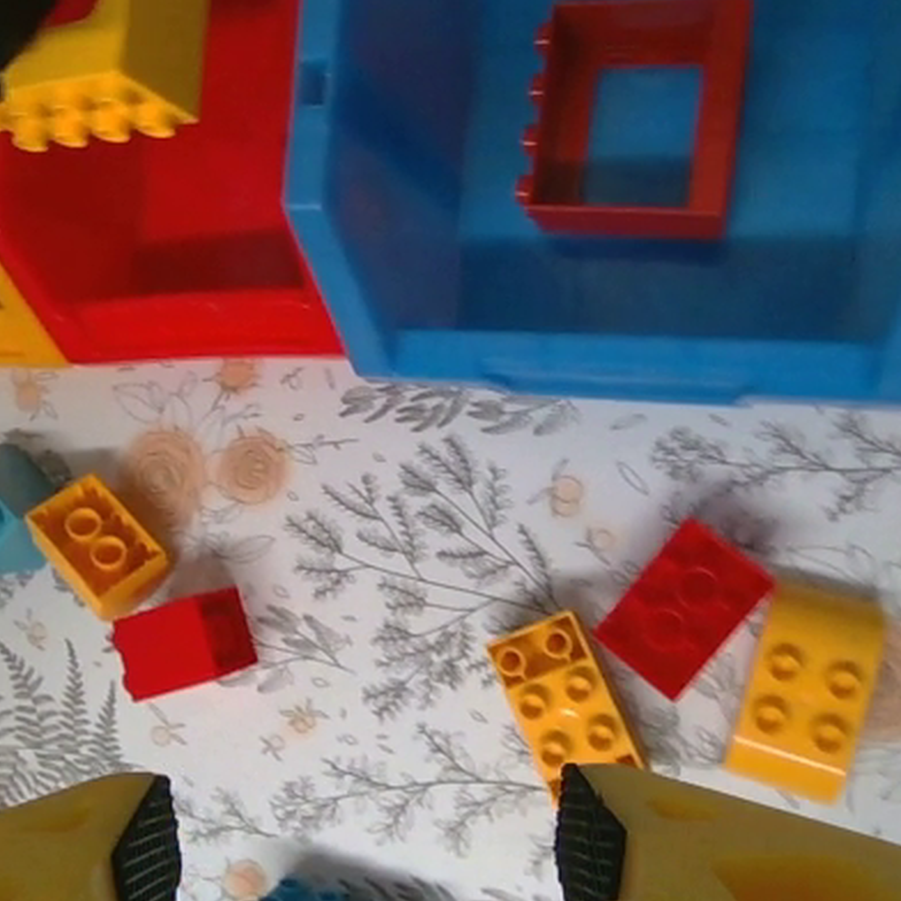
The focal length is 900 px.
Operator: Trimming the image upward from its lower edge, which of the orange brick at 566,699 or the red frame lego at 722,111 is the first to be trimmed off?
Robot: the orange brick
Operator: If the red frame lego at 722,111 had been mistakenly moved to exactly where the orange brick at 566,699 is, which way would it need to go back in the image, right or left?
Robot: right
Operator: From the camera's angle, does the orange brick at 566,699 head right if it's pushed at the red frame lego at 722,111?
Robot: yes
